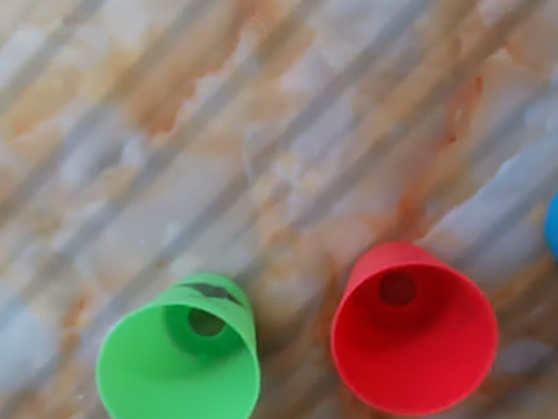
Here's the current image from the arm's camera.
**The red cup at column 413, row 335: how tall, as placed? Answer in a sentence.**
It's 3.6 in tall.

